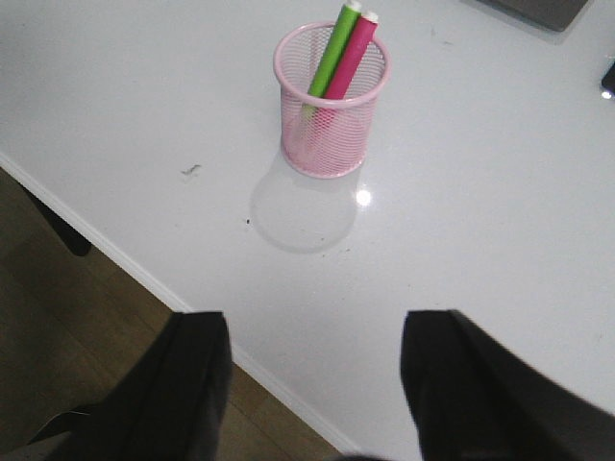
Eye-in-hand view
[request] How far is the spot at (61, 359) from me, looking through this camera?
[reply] About 111.2 centimeters
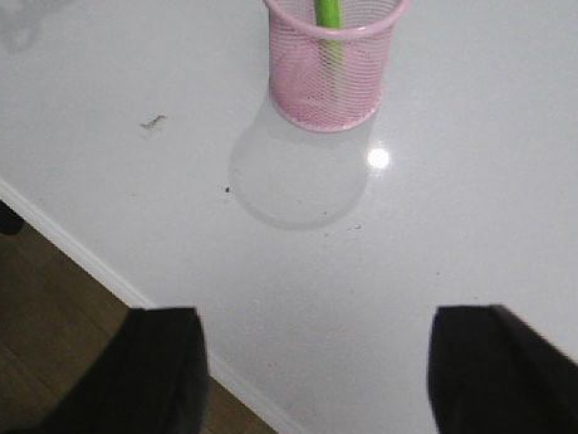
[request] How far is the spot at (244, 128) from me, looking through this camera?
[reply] About 42.3 centimeters
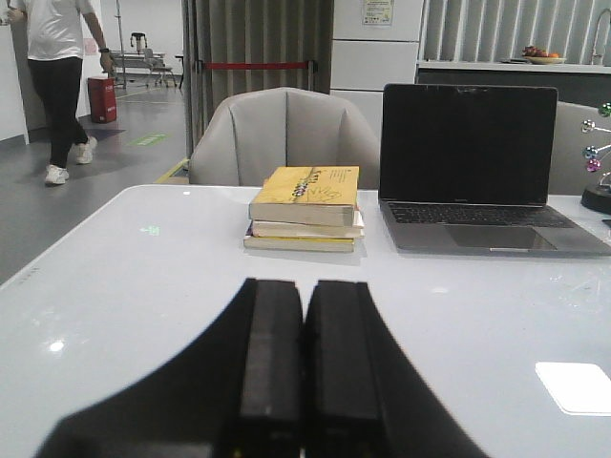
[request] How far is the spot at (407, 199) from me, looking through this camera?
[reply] About 82.6 centimeters
